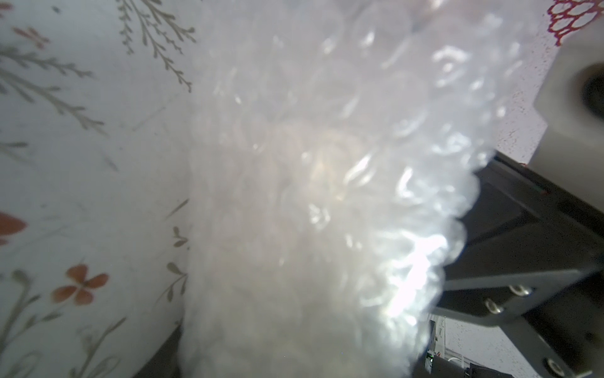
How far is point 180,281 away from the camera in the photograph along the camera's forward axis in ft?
0.309

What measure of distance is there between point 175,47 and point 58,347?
0.104 metres

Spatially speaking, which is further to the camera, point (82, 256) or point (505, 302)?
point (505, 302)

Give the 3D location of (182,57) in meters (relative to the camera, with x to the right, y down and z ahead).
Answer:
(-0.044, -0.051, 0.088)

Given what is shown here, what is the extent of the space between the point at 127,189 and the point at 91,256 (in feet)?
0.076

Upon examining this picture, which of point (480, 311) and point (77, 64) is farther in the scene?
point (480, 311)

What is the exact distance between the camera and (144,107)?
79 millimetres

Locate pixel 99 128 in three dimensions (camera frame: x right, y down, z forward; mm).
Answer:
(-62, -18, 70)

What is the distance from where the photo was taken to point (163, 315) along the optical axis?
8.9 cm

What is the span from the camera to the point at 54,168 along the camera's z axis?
6.2 centimetres

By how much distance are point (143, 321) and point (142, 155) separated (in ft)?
0.200

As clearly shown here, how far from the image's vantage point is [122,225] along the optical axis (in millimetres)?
77

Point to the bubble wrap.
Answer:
(327,196)

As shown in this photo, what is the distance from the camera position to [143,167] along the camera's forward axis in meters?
0.082

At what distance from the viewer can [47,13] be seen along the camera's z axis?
60mm

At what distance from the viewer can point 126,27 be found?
0.072m

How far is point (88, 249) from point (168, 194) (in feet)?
0.099
